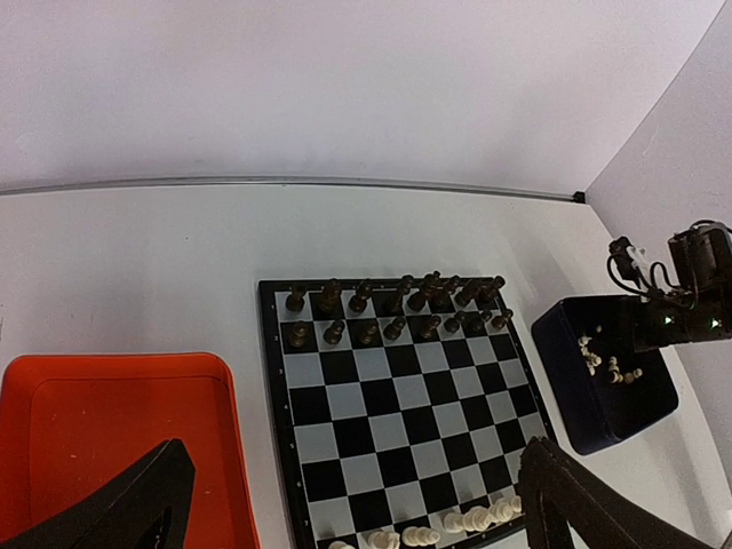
how far left or right do the fingers have to go to be in line with the board at (405, 431)
Report lengths in mm. -> For the board at (405, 431): 43 millimetres to the right.
How far ahead, along the approach direction, is the board at (405, 431) from the gripper fingers (mm)? -> Something like 165 millimetres.
